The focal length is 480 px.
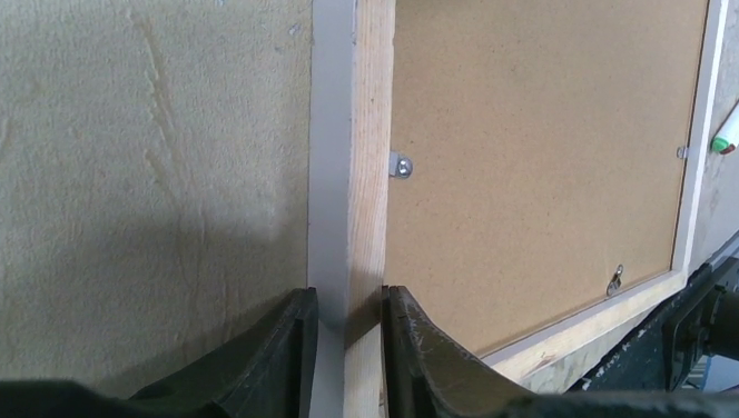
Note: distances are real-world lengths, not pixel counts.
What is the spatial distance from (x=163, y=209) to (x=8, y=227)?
32mm

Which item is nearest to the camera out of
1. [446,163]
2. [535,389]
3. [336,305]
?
[336,305]

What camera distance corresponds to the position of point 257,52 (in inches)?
5.24

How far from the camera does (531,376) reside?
26.0 cm

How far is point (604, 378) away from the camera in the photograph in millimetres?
327

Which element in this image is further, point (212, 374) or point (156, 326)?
point (156, 326)

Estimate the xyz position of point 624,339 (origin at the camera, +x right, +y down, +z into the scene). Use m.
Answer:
(0.193, 0.099, 0.355)

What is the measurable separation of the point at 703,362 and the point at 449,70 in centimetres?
45.8

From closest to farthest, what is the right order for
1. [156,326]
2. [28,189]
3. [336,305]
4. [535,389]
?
1. [28,189]
2. [156,326]
3. [336,305]
4. [535,389]

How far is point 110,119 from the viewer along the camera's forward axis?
0.367 feet

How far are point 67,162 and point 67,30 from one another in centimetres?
2.9

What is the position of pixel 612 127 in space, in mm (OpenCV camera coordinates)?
(142, -48, 277)

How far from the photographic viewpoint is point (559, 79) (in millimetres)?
230

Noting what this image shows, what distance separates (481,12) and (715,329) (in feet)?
1.37

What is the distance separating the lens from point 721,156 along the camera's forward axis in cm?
44.8

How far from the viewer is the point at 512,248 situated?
0.22m

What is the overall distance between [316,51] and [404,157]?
4.7cm

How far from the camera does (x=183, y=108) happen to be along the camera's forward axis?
12.2cm

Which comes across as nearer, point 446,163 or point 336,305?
point 336,305

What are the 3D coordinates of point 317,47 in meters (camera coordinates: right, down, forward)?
(-0.015, -0.048, 0.142)

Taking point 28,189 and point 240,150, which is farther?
point 240,150

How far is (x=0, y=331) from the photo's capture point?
4.07 inches

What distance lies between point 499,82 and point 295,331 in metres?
0.14
